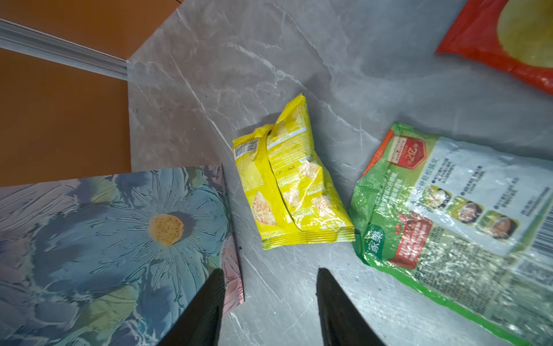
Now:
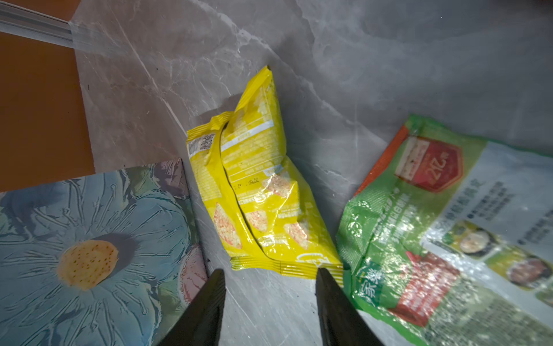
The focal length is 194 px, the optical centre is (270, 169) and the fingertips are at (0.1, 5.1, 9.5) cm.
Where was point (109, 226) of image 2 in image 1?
[176, 206]
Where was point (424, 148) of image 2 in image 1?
[404, 142]
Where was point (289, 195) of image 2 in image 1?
[315, 176]
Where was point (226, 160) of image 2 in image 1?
[271, 155]
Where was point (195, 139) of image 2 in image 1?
[241, 145]
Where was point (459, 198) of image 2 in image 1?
[426, 171]
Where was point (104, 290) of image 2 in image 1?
[176, 250]
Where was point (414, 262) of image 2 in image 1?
[404, 220]
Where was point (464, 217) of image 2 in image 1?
[430, 183]
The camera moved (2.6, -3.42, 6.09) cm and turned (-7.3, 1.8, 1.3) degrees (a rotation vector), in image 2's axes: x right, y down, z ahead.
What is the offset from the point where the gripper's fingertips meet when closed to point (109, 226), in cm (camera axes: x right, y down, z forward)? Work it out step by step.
Same point in image 1: (176, 206)
Lens distortion: small
Without the rotation = (176, 206) rotated by (7.3, -1.8, -1.3) degrees = (171, 183)
Disparity in x = 171 − 109 = 62 px
Pixels from centre = 171 − 270 = -99 px
Depth = (focal length × move right − pixels from centre × move ahead) ÷ disparity = (194 × 2.6 − (-99) × 6.09) ÷ 62 = (504.4 − (-602.91)) ÷ 62 = 1107.31 ÷ 62 = 17.9 cm
Right of the camera ≈ -14.9 cm
Down from the camera ≈ 5.0 cm
From the fingertips = (right, down, depth) − fingertips = (-14.9, 5.0, 17.9) − (0.1, 5.1, 9.5) = (-15.0, -0.1, 8.4) cm
Between the fingers? no
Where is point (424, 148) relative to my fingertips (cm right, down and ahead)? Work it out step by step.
Same point in image 1: (404, 142)
Lens distortion: small
Without the rotation = (404, 142) rotated by (7.3, -1.8, -1.3) degrees = (398, 114)
Disparity in y = 114 − 148 = -34 px
Pixels from centre = 114 − 169 = -55 px
Depth = (focal length × move down − pixels from centre × move ahead) ÷ disparity = (194 × (-3.42) − (-55) × 6.09) ÷ (-34) = (-663.48 − (-334.95)) ÷ (-34) = -328.53 ÷ (-34) = 9.7 cm
Right of the camera = (x − centre x) × depth ÷ focal length = (424 − 270) × 9.7 ÷ 194 = 7.7 cm
Down from the camera = (y − centre y) × depth ÷ focal length = (148 − 169) × 9.7 ÷ 194 = -1.1 cm
From the fingertips = (right, down, depth) − fingertips = (7.7, -1.1, 9.7) − (0.1, 5.1, 9.5) = (7.6, -6.2, 0.2) cm
Between the fingers? no
